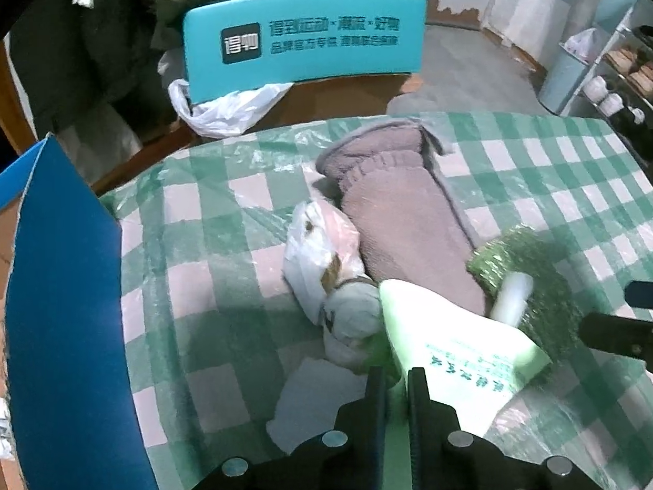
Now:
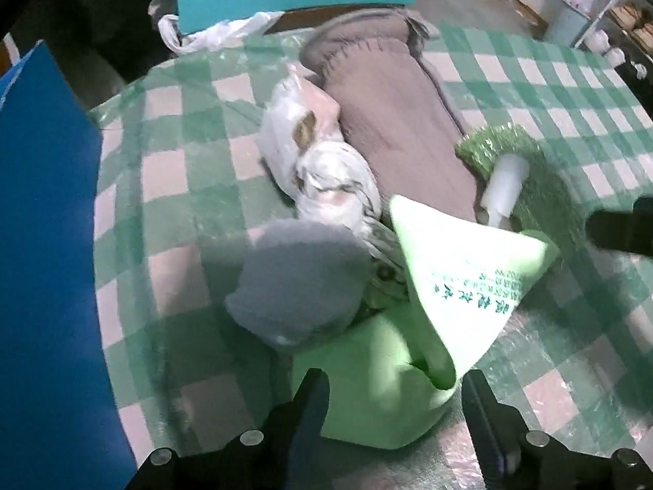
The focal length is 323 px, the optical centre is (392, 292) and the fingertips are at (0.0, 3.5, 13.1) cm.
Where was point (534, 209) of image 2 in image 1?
[537, 323]
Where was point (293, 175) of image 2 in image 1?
[322, 315]
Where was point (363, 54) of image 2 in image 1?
[378, 170]
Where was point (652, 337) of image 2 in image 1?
[645, 413]
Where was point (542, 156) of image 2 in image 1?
[546, 258]
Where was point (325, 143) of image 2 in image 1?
[350, 285]
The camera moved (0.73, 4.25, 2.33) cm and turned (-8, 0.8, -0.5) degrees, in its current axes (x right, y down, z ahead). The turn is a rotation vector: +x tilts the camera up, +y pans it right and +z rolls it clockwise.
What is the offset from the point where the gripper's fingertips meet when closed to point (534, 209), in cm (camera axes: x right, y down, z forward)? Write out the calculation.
In image 1: (537, 323)
Lens distortion: too large to triangulate
Depth by eye: about 17.8 cm
Right of the camera: about 8.6 cm
Down from the camera: about -5.0 cm
Offset = (right, down, depth) - fingertips = (8.6, -5.0, 17.8) - (0.0, 3.5, 13.1) = (8.6, -8.5, 4.7) cm
Between the fingers? no
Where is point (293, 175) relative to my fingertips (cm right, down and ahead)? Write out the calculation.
In image 1: (322, 315)
Lens distortion: too large to triangulate
Depth by eye: about 13.6 cm
Right of the camera: about -4.5 cm
Down from the camera: about -5.4 cm
Offset = (right, down, depth) - fingertips = (-4.5, -5.4, 13.6) - (0.0, 3.5, 13.1) = (-4.5, -8.9, 0.5) cm
Between the fingers? no
